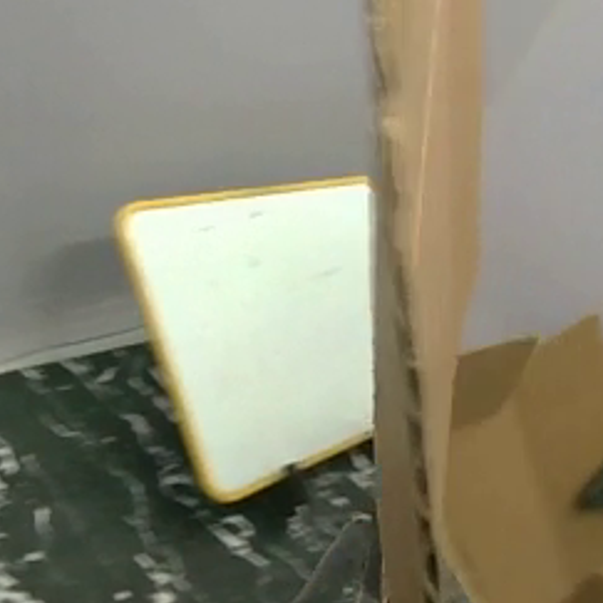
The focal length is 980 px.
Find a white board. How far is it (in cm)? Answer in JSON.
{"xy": [254, 276], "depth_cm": 72.2}
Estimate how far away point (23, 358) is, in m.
0.704
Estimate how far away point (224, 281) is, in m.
0.698
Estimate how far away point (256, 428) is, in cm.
70.0
